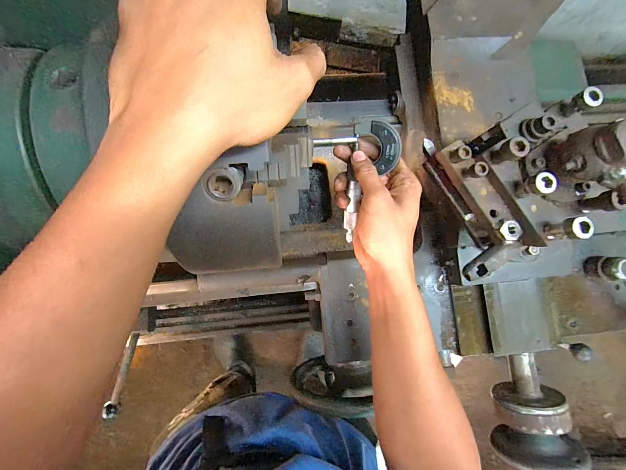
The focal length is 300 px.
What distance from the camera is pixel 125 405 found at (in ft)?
3.898

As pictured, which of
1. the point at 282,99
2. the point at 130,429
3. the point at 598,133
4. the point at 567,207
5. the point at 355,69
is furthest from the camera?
the point at 355,69

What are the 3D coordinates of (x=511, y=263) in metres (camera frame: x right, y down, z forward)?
(0.266, 0.038, 0.407)

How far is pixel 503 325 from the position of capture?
424 millimetres

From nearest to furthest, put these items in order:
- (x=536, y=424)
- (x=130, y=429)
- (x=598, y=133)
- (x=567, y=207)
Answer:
1. (x=598, y=133)
2. (x=567, y=207)
3. (x=536, y=424)
4. (x=130, y=429)

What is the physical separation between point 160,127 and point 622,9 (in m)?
1.892

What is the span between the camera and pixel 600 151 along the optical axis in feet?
0.768

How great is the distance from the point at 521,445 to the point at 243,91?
0.567 m

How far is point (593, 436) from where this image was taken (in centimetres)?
144.0

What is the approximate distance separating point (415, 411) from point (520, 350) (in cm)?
22.7

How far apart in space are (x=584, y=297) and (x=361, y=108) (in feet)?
1.478

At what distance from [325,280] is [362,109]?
287mm

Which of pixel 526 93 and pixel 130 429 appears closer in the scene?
pixel 526 93

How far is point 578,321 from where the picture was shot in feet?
1.511

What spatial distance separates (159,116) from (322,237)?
34.0 centimetres

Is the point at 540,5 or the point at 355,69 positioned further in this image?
the point at 355,69

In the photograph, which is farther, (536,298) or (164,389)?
(164,389)

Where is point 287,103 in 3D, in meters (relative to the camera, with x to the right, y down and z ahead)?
(-0.014, -0.074, 0.167)

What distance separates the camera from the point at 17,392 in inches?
5.37

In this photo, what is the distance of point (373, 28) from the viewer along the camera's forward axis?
4.631 ft

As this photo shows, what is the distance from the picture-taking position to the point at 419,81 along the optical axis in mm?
459

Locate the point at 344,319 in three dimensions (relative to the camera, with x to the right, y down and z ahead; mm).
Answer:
(45, 118, 429)

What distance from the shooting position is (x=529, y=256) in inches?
15.80
